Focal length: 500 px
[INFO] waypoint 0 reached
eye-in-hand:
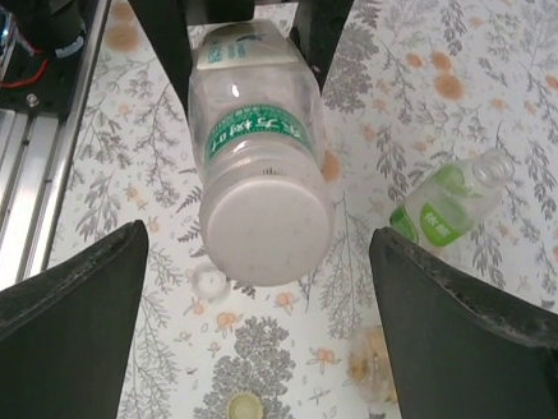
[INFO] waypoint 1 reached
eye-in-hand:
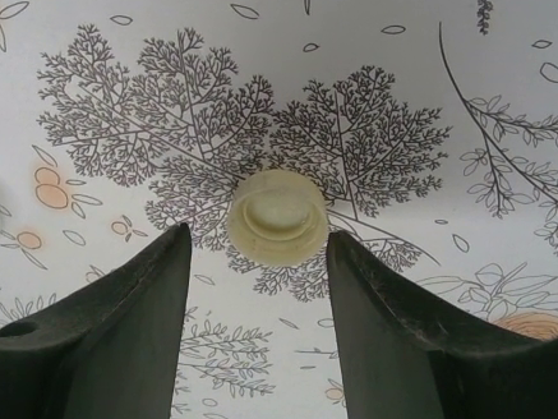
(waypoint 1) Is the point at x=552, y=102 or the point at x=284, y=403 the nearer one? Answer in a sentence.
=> The point at x=552, y=102 is closest.
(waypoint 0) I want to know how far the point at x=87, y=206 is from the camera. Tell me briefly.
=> Close to 0.477 meters.
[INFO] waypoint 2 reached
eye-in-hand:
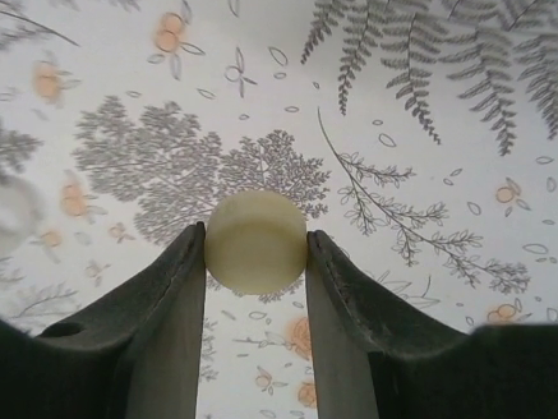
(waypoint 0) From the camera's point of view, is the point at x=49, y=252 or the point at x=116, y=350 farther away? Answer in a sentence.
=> The point at x=49, y=252 sits farther back.
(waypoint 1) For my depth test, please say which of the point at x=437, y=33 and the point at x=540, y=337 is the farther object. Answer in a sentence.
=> It would be the point at x=540, y=337.
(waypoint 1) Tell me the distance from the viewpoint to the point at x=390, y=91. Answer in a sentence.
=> The camera is 0.136 meters from the point at x=390, y=91.
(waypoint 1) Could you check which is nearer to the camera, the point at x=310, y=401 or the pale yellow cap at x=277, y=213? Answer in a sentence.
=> It's the pale yellow cap at x=277, y=213.
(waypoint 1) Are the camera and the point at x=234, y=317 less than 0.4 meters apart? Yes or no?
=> yes
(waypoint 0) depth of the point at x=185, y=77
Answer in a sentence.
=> Its depth is about 0.241 meters.
